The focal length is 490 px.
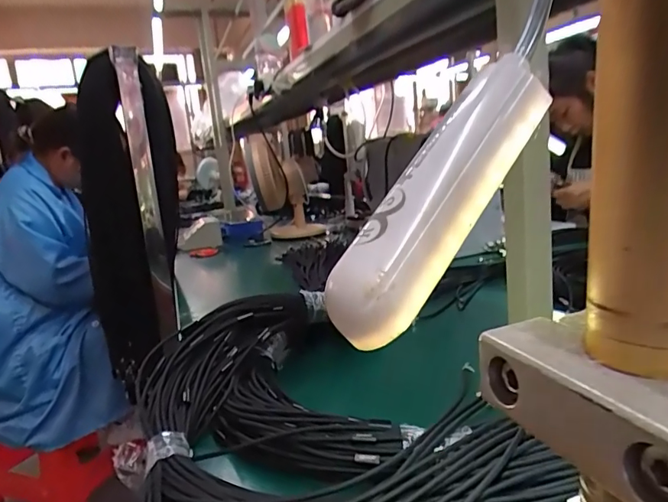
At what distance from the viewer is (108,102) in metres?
1.008

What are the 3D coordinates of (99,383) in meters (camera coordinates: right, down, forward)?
(-0.671, 0.380, 1.389)

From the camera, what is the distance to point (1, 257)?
4.058 feet

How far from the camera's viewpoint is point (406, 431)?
0.373 meters

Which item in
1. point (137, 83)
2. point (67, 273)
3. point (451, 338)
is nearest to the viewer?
point (451, 338)

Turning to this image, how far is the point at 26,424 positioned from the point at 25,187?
0.635 m

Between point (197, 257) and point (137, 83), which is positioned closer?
point (137, 83)

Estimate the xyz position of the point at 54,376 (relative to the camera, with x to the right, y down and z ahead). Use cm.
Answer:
(-76.1, 34.3, 132.2)

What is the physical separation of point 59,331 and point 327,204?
3.739 ft

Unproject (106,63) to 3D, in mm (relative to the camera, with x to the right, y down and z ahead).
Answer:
(-457, -376, 975)

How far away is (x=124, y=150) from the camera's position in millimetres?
1015

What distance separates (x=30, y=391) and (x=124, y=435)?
0.298 metres

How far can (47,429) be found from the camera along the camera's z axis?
135.4cm

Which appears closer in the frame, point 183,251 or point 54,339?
point 54,339

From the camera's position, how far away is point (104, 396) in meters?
1.405

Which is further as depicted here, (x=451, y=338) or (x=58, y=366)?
(x=58, y=366)

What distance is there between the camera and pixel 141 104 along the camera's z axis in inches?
37.85

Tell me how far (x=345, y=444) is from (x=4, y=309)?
3.999 feet

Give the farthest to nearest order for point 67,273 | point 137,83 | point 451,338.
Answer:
point 67,273 > point 137,83 > point 451,338

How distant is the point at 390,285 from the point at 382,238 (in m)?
0.011

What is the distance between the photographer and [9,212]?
1.211 metres

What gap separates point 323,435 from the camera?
1.267ft

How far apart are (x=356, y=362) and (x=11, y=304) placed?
1025mm
